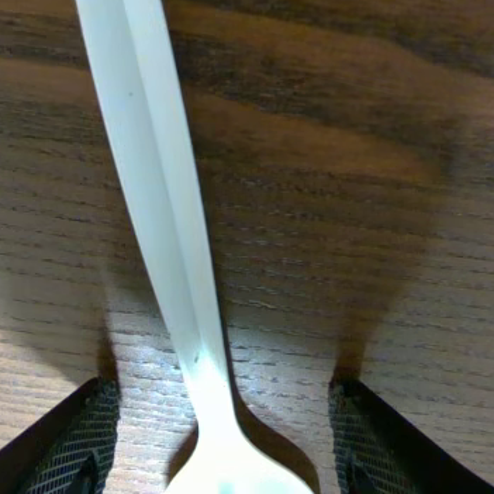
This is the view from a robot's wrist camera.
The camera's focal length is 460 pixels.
In the plane normal to the approach direction, the tool must move to align with the white spoon at <123, 17> by one centimetre left and seven centimetres up.
The estimated depth of the white spoon at <123, 17> from the camera is six centimetres.
